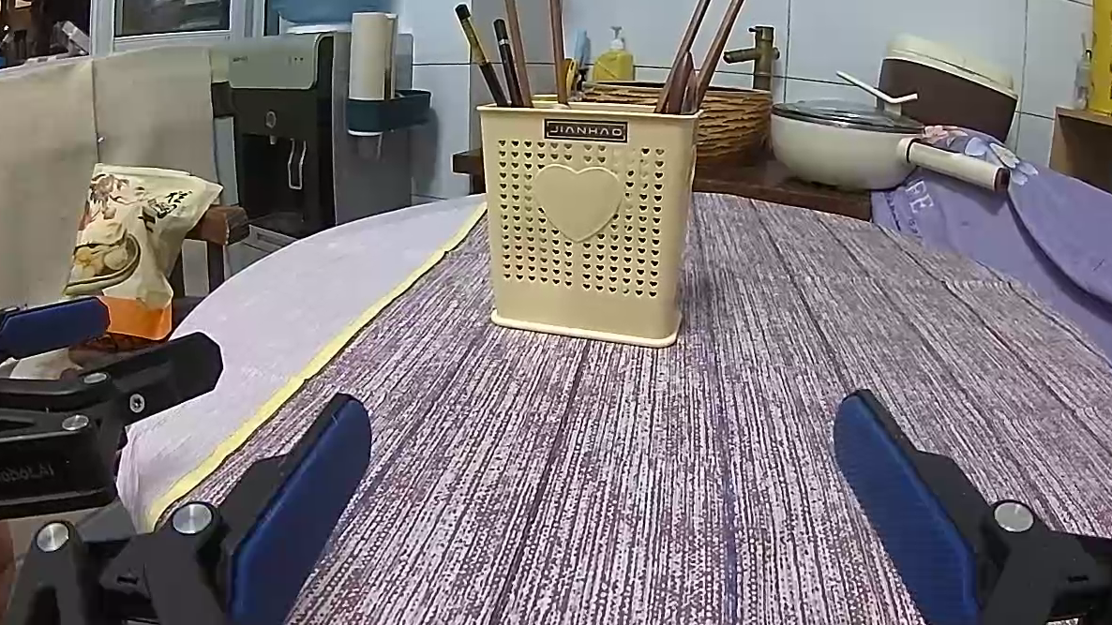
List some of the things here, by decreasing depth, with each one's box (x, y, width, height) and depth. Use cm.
black water dispenser: [228, 31, 201, 217], 100.7 cm
brown wicker basket: [580, 82, 193, 79], 100.1 cm
white cooking pan: [770, 72, 239, 121], 84.9 cm
food packaging bag: [65, 164, 157, 175], 51.9 cm
beige plastic utensil holder: [478, 98, 221, 249], 36.1 cm

